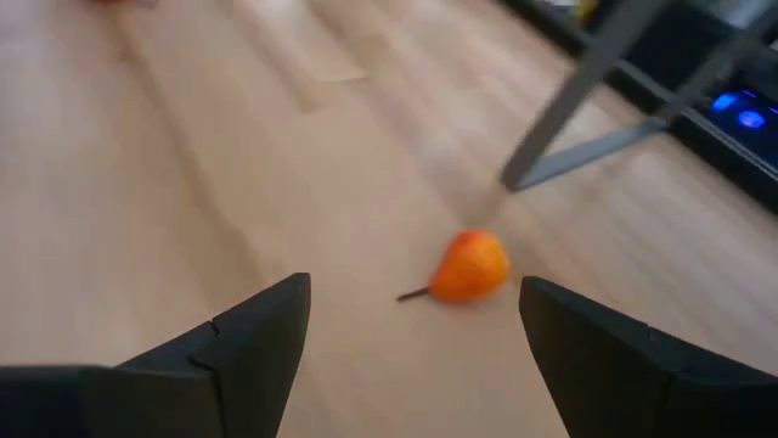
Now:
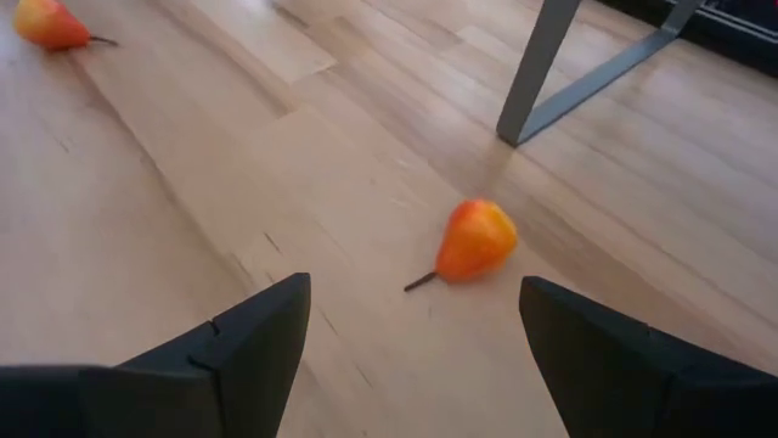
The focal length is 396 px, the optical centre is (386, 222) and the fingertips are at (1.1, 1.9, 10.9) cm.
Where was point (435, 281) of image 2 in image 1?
[426, 297]
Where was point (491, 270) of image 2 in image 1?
[481, 296]
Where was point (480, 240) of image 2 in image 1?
[476, 267]
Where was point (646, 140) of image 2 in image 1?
[625, 213]
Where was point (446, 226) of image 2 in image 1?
[446, 249]
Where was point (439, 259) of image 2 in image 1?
[434, 278]
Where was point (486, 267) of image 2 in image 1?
[477, 292]
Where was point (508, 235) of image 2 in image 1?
[501, 268]
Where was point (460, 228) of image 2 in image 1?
[459, 253]
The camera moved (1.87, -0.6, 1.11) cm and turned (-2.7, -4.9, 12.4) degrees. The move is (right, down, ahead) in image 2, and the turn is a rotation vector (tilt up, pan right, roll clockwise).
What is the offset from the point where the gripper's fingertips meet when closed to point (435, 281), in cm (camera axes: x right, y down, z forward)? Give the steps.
Match in image 1: (426, 297)
Lens distortion: small
Corrected for the turn = (426, 297) rotated by (2.7, 4.9, -12.4) degrees = (473, 265)
Shift in x = 473 - 435 = 38 px
Pixels from centre = 473 - 386 = 87 px
Depth = (focal length * move right - pixels from centre * move ahead) / shift = (396 * 1.87 - 87 * 1.11) / 38 = (740.52 - 96.57) / 38 = 643.95 / 38 = 16.9 cm
Right of the camera = (x - centre x) * depth / focal length = (435 - 386) * 16.9 / 396 = 2.1 cm
Down from the camera = (y - centre y) * depth / focal length = (281 - 222) * 16.9 / 396 = 2.5 cm
From the fingertips = (right, down, depth) - fingertips = (2.1, 2.5, 16.9) - (1.1, 1.9, 10.9) = (1.0, 0.6, 6.0) cm
Is that point where the fingertips would close? no
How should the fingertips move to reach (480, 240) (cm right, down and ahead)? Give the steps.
Match in image 1: (476, 267)
Lens distortion: small
Corrected for the turn = (476, 267) rotated by (2.7, 4.9, -12.4) degrees = (518, 225)
Shift in x = 518 - 480 = 38 px
Pixels from centre = 518 - 386 = 132 px
Depth = (focal length * move right - pixels from centre * move ahead) / shift = (396 * 1.87 - 132 * 1.11) / 38 = (740.52 - 146.52) / 38 = 594 / 38 = 15.6 cm
Right of the camera = (x - centre x) * depth / focal length = (480 - 386) * 15.6 / 396 = 3.7 cm
Down from the camera = (y - centre y) * depth / focal length = (240 - 222) * 15.6 / 396 = 0.7 cm
From the fingertips = (right, down, depth) - fingertips = (3.7, 0.7, 15.6) - (1.1, 1.9, 10.9) = (2.6, -1.2, 4.7) cm
Is that point where the fingertips would close? no
